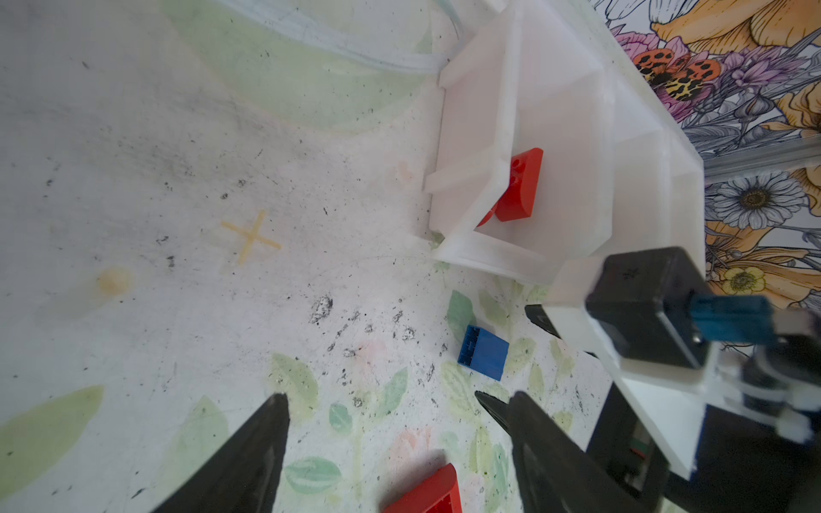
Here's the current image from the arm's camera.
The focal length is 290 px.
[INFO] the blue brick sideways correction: right by 67 millimetres
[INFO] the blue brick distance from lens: 233 millimetres
